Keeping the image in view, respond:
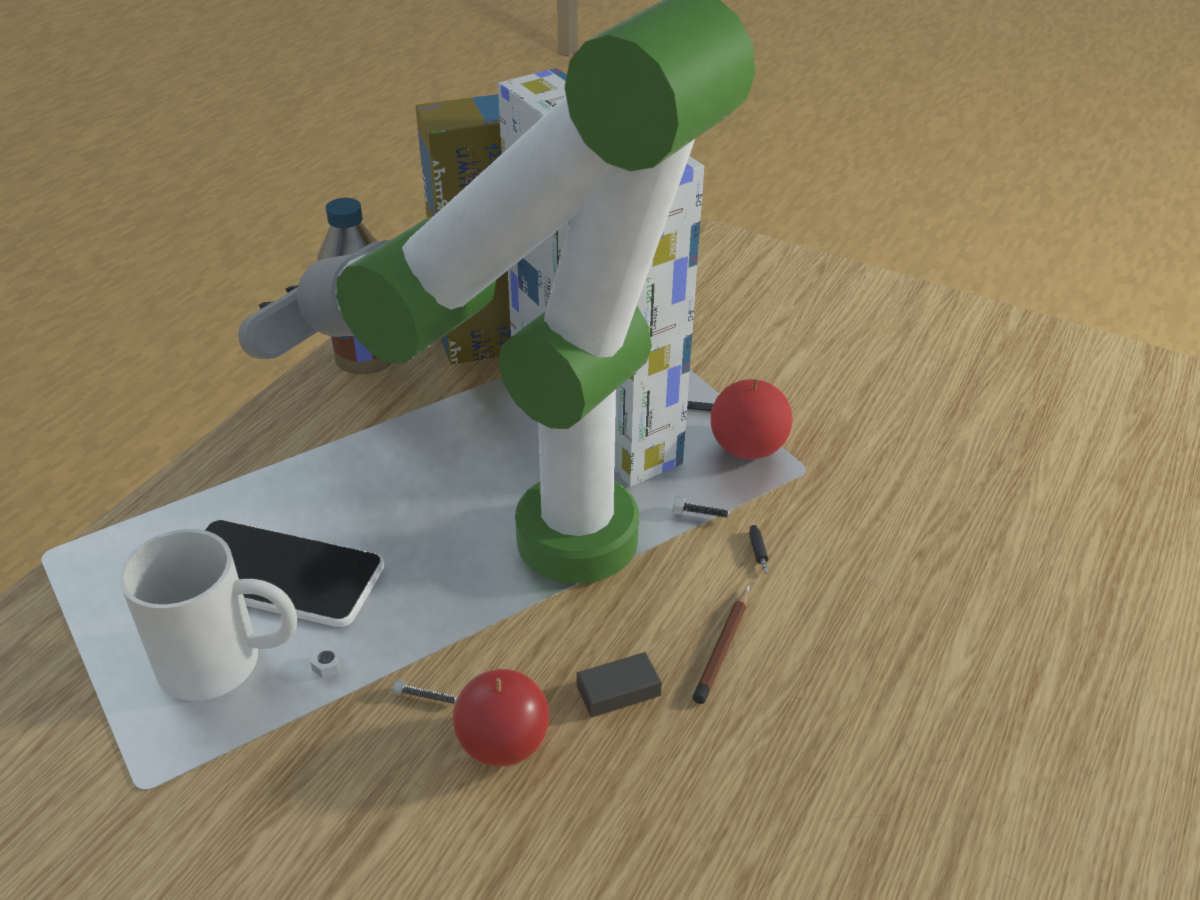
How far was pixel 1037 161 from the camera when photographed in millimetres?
3122

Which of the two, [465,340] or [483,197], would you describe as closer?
[483,197]

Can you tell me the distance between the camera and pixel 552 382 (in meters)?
0.770

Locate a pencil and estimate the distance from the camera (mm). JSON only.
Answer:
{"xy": [720, 649], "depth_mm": 832}

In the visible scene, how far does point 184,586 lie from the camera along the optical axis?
82.3cm

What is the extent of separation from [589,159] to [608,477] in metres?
0.274

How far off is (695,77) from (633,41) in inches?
1.49

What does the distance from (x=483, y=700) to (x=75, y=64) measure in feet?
11.373

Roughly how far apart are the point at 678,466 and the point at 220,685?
0.405m

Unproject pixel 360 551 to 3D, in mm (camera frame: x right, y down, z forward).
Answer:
(-184, 78, 901)

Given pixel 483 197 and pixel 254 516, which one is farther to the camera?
pixel 254 516

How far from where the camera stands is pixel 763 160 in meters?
3.116

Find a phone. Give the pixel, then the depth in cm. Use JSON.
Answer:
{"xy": [302, 571], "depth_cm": 88.5}

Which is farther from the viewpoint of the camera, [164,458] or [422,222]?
[164,458]

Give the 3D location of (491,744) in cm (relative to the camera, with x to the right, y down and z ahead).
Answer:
(-6.8, 18.4, 73.3)

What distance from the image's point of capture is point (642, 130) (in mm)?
614

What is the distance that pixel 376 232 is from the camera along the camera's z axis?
282.1 centimetres

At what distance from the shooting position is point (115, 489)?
213.0 centimetres

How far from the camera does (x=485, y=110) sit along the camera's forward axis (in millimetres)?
976
